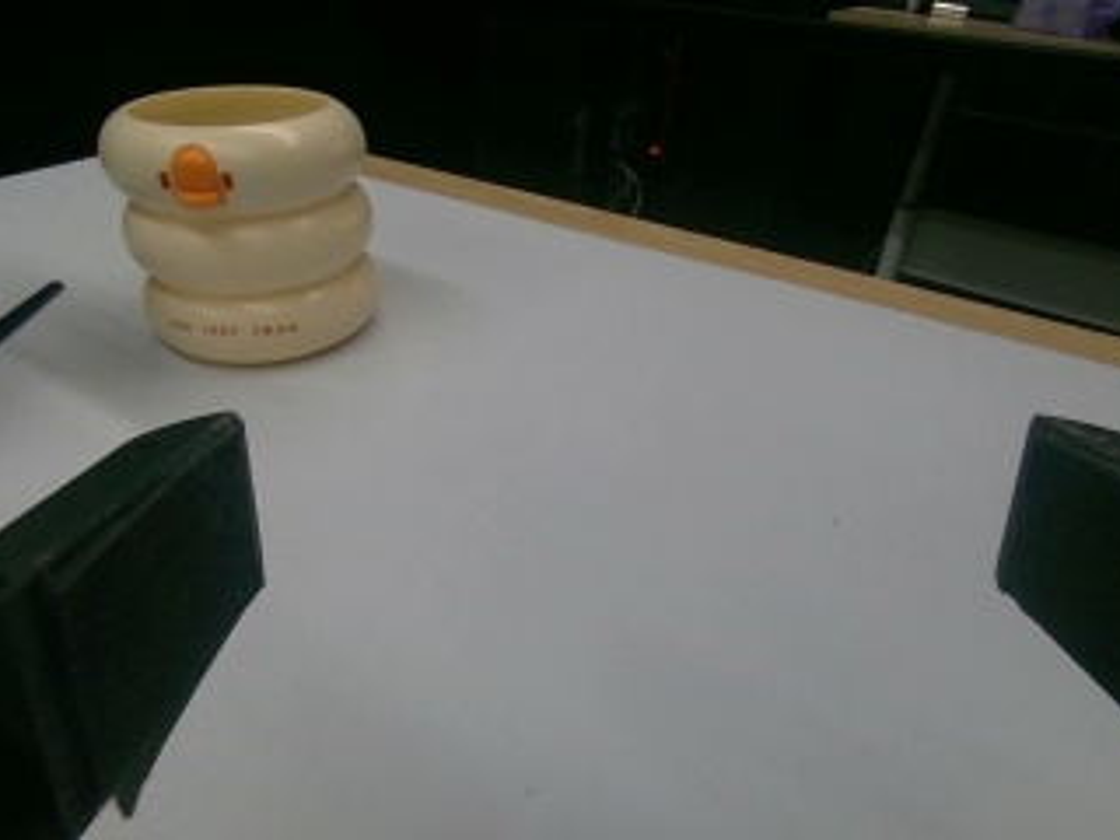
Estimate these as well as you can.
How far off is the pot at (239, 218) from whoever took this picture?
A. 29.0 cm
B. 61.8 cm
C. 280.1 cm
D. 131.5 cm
A
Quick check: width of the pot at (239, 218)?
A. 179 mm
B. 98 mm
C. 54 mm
B
